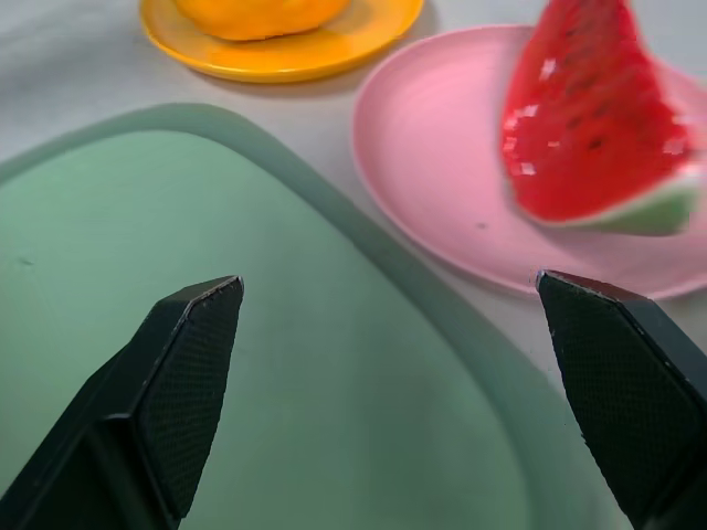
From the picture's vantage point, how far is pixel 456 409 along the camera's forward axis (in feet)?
0.518

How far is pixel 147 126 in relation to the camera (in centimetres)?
25.8

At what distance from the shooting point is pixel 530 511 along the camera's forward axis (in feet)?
0.445

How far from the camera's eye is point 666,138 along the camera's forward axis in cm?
13.7

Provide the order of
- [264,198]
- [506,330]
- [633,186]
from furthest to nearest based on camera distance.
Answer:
[264,198], [506,330], [633,186]

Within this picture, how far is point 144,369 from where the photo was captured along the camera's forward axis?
6.2 cm

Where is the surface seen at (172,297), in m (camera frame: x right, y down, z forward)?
(-0.032, 0.006, 0.079)

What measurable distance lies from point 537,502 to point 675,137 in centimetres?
12.3

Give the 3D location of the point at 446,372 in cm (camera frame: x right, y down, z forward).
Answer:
(3.8, 4.1, 16.6)

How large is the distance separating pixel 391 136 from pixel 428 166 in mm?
26

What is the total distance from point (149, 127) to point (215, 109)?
0.132 ft

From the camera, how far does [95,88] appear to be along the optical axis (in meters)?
0.286

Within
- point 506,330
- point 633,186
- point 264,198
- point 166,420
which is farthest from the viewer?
point 264,198

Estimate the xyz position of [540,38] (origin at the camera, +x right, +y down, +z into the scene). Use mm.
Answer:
(97, -114, 217)

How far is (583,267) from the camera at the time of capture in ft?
0.634

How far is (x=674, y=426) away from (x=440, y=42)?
0.254m

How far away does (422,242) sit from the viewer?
0.624 ft

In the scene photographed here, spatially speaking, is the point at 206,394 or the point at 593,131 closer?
the point at 206,394

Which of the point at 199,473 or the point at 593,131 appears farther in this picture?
the point at 593,131

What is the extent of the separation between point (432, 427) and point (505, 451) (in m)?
0.025

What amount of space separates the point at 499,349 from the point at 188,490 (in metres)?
0.134

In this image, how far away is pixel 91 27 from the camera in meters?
0.329

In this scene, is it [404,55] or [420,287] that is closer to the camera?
[420,287]
